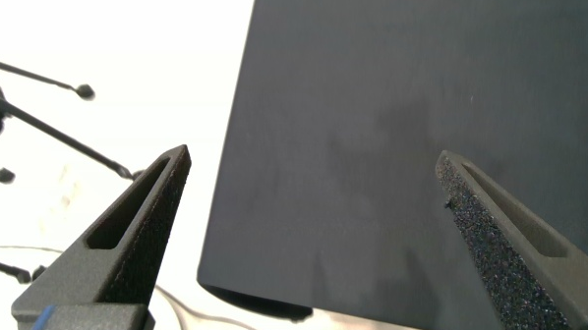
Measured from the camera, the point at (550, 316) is 7 cm away.
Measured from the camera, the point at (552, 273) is 7 cm away.
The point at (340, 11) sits 45 cm from the camera.
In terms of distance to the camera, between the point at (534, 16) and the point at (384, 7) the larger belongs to the point at (384, 7).
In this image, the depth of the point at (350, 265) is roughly 36 cm.
